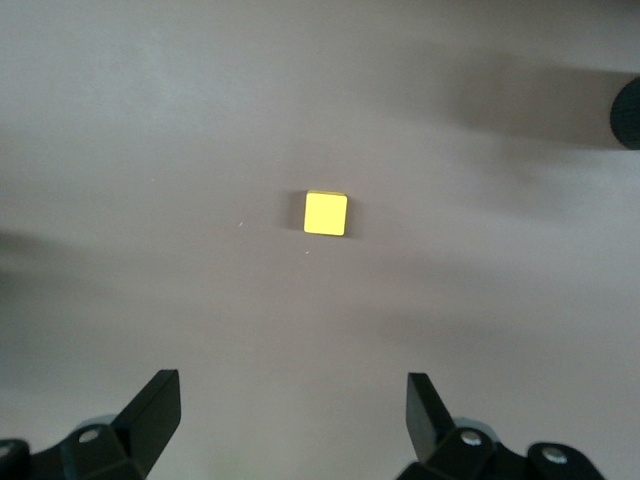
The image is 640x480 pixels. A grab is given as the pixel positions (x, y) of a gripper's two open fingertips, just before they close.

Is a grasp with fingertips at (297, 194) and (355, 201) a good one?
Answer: Yes

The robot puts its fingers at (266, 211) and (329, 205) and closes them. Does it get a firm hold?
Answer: No

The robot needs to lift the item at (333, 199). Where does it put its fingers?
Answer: [[298, 208], [351, 213]]

